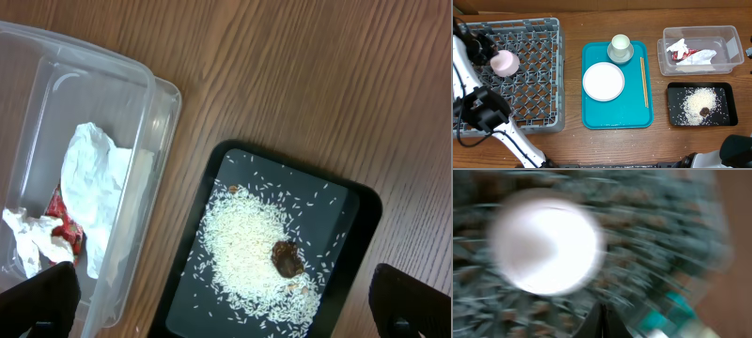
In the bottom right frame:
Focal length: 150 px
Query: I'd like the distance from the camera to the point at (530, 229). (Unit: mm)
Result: Roughly 135 mm.
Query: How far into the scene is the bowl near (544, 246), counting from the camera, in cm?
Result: Estimated at 14.5 cm.
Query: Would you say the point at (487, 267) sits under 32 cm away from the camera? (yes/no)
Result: Yes.
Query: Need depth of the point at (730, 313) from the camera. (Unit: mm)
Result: Around 733 mm.
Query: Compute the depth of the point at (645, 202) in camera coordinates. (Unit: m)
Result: The camera is 0.271 m from the point at (645, 202).
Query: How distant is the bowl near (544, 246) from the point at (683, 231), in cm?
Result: 27.3 cm or so.
